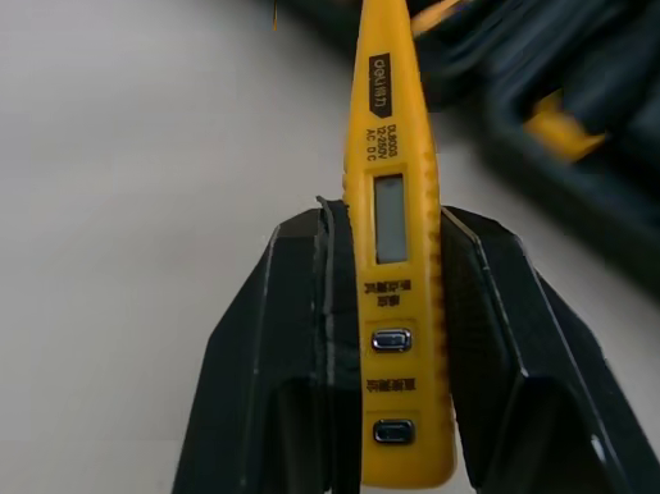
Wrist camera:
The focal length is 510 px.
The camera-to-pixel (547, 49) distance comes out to eighteen centimetres.
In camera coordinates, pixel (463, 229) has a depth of seven centimetres.
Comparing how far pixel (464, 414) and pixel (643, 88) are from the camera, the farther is pixel (643, 88).
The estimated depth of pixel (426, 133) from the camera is nine centimetres.
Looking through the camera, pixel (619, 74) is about seventeen centimetres away.
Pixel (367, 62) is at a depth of ten centimetres.
